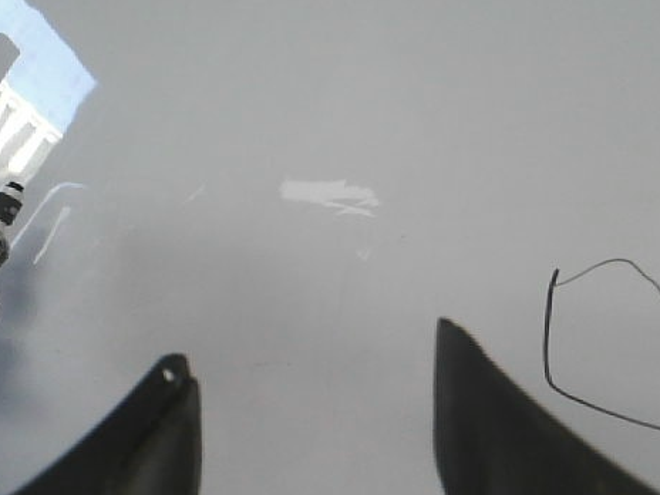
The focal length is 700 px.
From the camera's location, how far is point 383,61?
17.99 inches

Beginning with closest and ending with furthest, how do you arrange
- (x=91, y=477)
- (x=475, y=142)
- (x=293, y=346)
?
(x=91, y=477) → (x=475, y=142) → (x=293, y=346)

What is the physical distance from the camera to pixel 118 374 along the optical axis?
56.9cm

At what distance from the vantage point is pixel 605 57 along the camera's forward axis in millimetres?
390

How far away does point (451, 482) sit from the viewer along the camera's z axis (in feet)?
0.345

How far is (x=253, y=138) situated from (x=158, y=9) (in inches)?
5.85

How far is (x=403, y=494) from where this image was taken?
0.439 metres

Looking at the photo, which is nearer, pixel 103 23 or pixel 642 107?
pixel 642 107

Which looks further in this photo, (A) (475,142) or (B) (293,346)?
(B) (293,346)

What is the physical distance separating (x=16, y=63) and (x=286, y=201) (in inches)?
13.21

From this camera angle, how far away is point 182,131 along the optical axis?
1.780 feet

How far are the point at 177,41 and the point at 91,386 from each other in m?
0.291

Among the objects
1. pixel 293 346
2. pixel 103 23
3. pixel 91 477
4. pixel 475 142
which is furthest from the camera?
pixel 103 23

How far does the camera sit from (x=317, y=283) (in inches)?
18.84

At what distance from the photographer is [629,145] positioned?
0.383m

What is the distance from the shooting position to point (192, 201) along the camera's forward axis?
53.6 centimetres

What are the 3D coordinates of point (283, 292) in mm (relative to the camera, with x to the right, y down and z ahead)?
(-32, 31, 492)

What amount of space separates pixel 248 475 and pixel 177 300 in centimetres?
13.9

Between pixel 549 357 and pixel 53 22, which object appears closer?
pixel 549 357

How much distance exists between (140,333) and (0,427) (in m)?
0.197

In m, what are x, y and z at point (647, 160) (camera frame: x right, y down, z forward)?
(0.168, -0.047, 0.379)

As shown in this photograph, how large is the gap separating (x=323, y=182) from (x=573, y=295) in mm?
176

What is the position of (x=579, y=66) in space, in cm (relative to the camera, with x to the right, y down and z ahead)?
(14.0, -10.2, 39.6)
